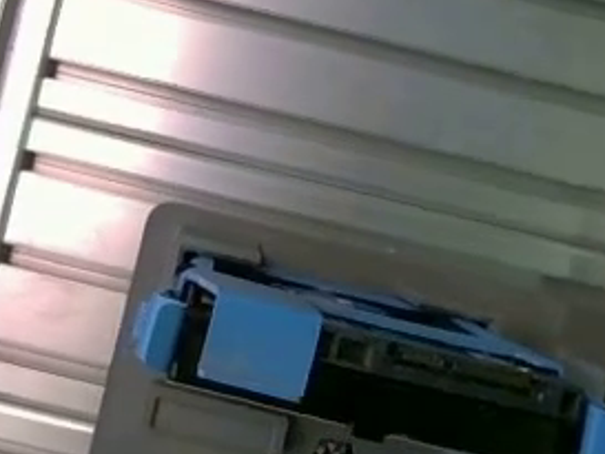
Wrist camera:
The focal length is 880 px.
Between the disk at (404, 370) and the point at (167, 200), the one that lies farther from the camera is the point at (167, 200).
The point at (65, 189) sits 36.2 centimeters from the camera.
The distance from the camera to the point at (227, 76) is 36.5 centimeters.
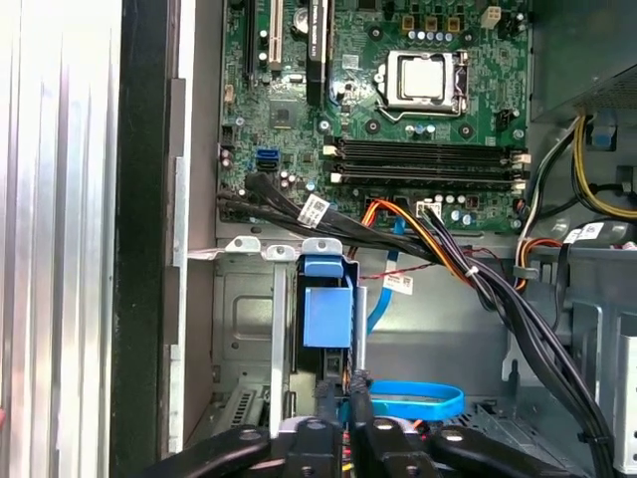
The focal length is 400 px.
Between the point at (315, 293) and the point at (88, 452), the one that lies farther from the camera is the point at (88, 452).
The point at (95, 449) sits 32.8 centimeters from the camera.
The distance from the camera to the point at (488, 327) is 33.5 centimeters.
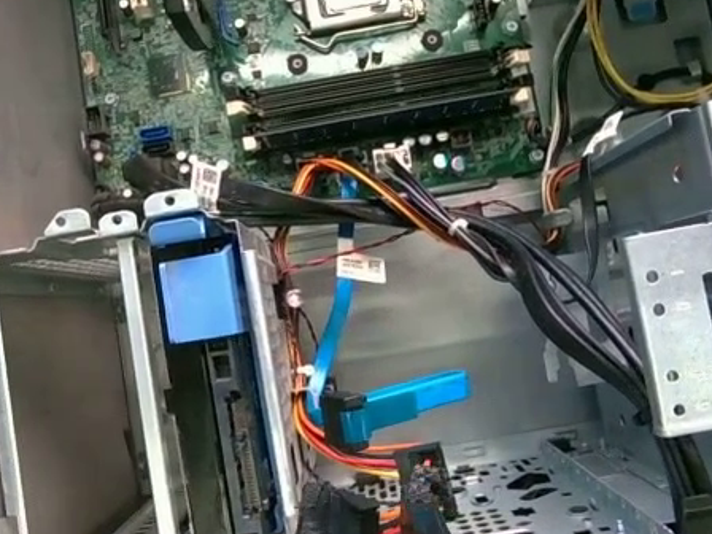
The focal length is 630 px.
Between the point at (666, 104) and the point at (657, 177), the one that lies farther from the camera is the point at (666, 104).
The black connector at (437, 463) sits 20.7 centimeters from the camera.
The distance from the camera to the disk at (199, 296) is 19.6 centimeters.
